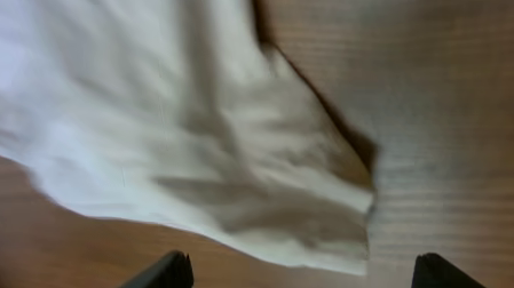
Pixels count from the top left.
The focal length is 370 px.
Move the end effector until it points at the cloth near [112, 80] — how far in each direction, sideways and vertical? Answer: left: 0.112 m, then up: 0.010 m
From the fingertips, how far forward (along the gripper axis) is the cloth? Answer: 0.139 m
